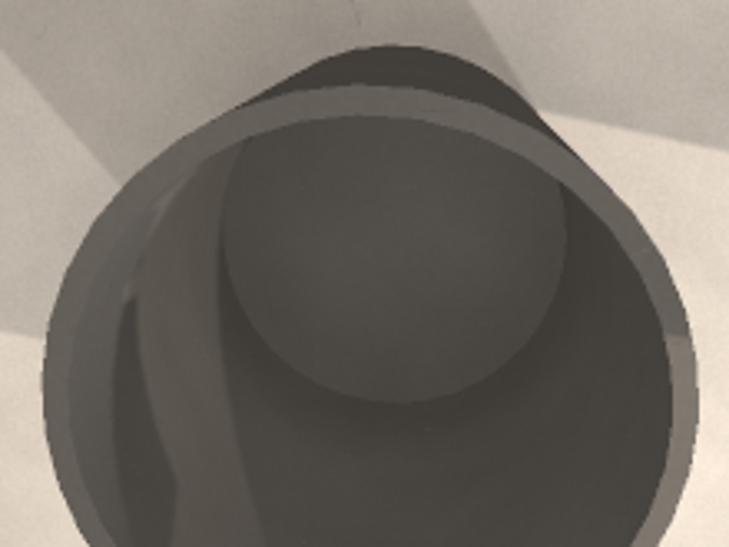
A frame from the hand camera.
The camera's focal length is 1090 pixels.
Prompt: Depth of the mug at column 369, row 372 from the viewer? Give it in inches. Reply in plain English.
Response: Approximately 9.1 inches.

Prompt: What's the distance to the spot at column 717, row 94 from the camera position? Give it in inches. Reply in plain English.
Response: About 8.6 inches.

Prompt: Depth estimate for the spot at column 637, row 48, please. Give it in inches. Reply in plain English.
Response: Somewhere near 8.5 inches.

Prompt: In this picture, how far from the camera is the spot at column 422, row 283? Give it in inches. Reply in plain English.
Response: I'd estimate 8.9 inches.

